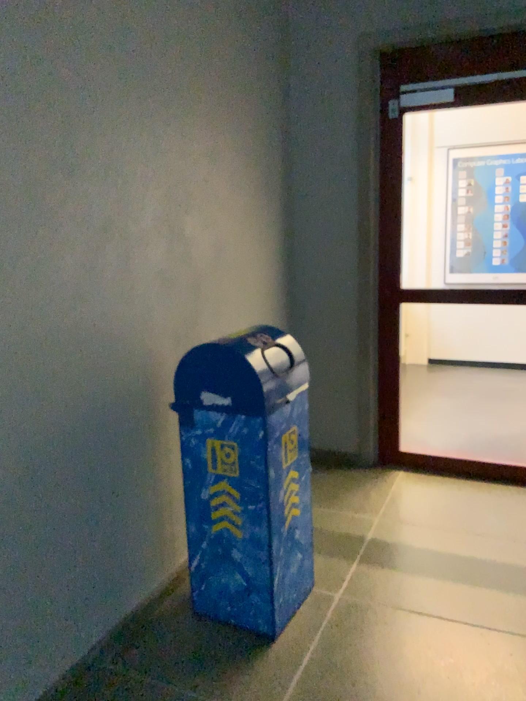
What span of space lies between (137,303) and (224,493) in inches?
30.3

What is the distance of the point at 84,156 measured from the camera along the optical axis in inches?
75.0

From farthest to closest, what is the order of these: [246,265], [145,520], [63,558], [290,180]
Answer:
[290,180] > [246,265] > [145,520] > [63,558]

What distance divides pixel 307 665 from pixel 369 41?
298 cm

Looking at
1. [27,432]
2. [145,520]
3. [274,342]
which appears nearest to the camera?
[27,432]

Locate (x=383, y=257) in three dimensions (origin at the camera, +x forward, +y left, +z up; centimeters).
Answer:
(339, -70, 49)

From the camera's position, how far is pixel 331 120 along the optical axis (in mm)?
3350

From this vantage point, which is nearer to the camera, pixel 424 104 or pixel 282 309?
pixel 424 104

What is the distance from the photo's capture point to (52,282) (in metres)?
1.80

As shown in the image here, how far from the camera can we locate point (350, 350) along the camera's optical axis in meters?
3.56

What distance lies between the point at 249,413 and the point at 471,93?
7.19 ft

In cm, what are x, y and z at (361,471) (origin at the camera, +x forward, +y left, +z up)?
(359, -61, -78)

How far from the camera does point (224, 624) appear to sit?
2234mm

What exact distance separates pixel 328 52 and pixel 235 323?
1632 mm

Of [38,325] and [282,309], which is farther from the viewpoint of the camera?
[282,309]

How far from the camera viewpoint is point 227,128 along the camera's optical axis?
2.79 m

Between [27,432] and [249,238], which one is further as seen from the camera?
[249,238]

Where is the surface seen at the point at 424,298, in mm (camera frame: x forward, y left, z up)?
(3527, -973, 265)

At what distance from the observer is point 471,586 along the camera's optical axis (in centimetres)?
240

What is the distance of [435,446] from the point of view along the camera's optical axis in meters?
3.92

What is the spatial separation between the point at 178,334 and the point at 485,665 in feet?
5.41

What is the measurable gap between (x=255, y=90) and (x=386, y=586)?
2.44m

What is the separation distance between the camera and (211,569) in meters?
2.23
